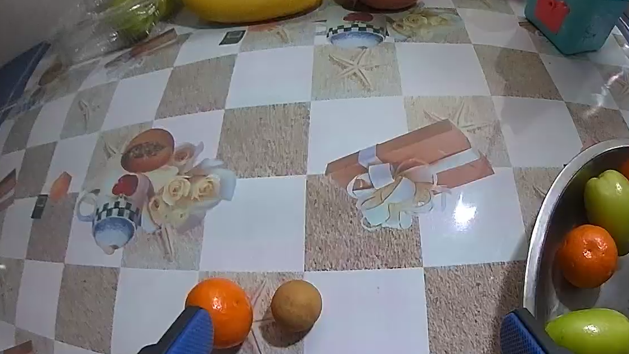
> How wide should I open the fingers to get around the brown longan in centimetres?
approx. 2.5 cm
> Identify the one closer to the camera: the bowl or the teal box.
the bowl
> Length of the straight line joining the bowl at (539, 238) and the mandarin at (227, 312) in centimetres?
approx. 16.1 cm
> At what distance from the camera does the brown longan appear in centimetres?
approx. 16.3 cm
